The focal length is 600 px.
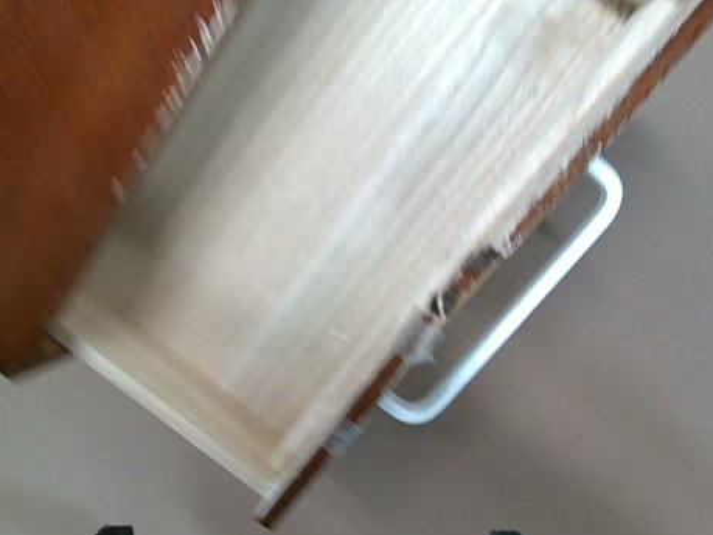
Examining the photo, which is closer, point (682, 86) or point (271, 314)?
point (271, 314)

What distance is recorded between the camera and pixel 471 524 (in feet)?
1.574

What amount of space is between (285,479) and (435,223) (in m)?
0.159

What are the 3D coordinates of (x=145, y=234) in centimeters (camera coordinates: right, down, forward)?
(-12.4, -1.9, 35.4)

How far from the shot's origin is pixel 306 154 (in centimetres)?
33.8

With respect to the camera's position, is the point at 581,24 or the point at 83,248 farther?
the point at 581,24

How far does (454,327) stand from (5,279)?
0.994ft

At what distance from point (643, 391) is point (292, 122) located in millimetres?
321

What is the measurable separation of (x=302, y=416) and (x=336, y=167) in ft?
0.485

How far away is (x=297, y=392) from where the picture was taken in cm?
36.1

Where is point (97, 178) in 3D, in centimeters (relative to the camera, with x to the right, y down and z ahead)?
(-11.3, -3.8, 26.3)

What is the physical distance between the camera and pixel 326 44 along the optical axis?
32.6 cm

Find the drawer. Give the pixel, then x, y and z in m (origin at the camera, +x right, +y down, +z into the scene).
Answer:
(376, 202), at (0.011, -0.035, 0.338)

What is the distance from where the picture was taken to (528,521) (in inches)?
18.56

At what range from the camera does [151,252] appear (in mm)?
356

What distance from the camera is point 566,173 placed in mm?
257

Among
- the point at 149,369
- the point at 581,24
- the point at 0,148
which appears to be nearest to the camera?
the point at 0,148

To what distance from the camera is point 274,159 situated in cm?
34.0
